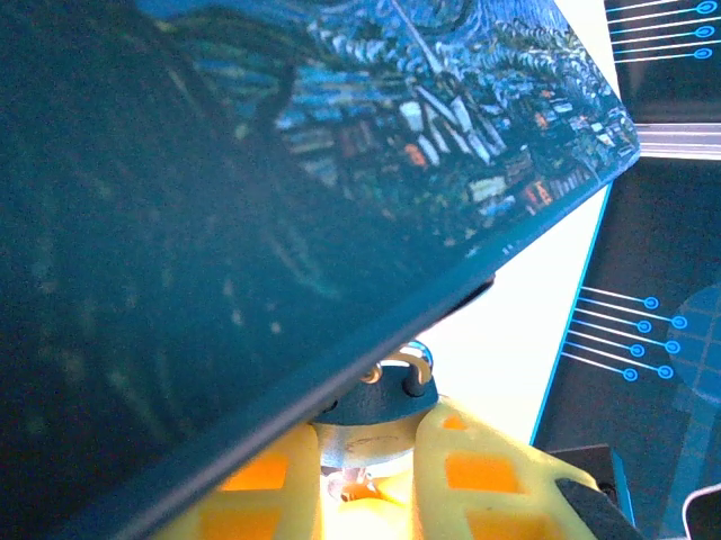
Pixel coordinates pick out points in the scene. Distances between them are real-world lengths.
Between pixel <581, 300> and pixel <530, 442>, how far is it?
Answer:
23.6 centimetres
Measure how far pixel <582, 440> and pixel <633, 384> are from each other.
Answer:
11.0 centimetres
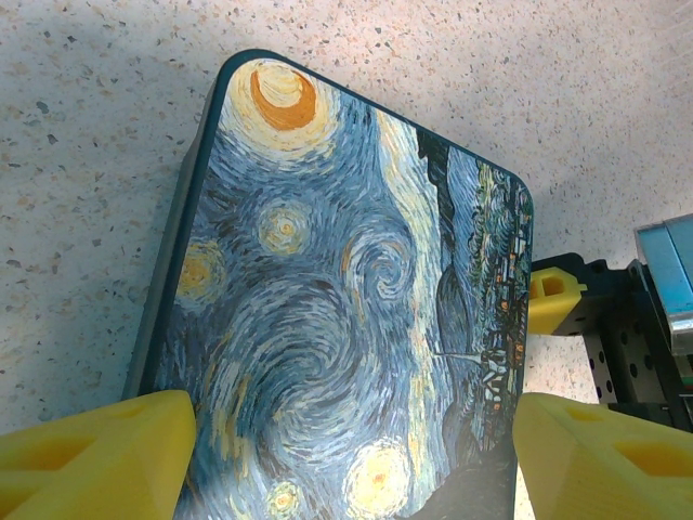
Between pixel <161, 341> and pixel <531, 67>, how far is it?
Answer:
31.7 centimetres
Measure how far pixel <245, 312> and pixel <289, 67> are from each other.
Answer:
7.0 centimetres
